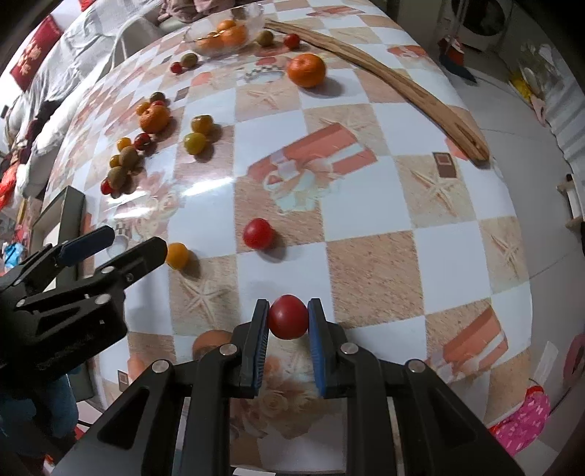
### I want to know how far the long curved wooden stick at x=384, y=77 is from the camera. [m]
0.16 m

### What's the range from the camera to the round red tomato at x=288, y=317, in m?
0.10 m

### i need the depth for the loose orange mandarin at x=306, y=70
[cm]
16 cm

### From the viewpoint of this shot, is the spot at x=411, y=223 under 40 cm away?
yes

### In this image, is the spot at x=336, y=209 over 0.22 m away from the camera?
no

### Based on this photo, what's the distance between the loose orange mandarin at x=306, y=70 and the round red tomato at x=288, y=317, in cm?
20 cm

